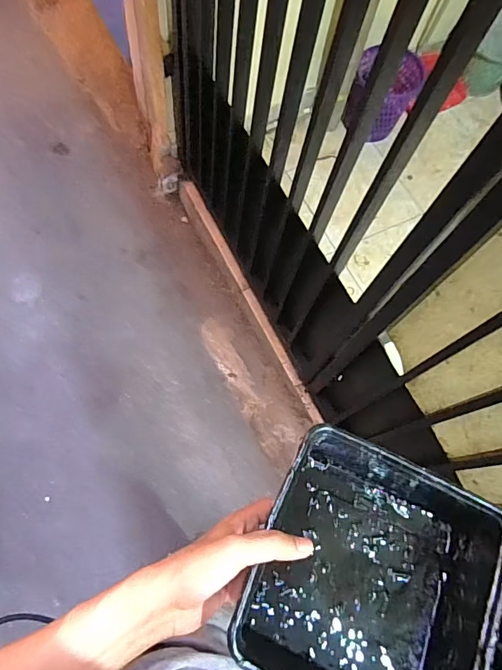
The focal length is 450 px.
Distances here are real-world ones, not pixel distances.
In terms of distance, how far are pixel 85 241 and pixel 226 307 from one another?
69.7cm

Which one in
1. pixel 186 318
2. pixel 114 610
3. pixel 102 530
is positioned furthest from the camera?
pixel 186 318

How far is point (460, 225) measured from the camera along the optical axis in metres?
0.665

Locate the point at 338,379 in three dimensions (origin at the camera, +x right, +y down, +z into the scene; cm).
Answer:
(25.2, 13.4, 133.8)

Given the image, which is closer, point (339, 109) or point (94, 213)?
point (339, 109)

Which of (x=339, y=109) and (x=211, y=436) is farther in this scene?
(x=211, y=436)

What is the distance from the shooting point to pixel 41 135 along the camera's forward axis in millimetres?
2151

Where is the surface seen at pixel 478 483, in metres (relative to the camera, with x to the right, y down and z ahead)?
(0.453, 0.300, 0.931)

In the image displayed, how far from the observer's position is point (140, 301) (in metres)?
1.810

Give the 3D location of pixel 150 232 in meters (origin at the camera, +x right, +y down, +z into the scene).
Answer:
(-0.444, -0.442, 1.960)

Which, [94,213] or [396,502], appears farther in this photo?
[94,213]

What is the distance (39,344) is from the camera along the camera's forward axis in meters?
1.718

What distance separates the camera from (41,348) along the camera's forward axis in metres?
1.713

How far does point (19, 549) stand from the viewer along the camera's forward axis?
1.428 metres

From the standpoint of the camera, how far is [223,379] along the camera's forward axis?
66.73 inches

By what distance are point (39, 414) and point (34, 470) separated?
0.205m

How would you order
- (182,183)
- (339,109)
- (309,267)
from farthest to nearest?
(182,183) → (309,267) → (339,109)

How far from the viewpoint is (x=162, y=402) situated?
1.659m

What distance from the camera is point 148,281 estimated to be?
1856 mm

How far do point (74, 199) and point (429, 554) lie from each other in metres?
2.008

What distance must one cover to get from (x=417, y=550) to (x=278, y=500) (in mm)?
171

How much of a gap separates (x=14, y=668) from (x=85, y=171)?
83.03 inches

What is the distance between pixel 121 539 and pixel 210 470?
1.263 ft
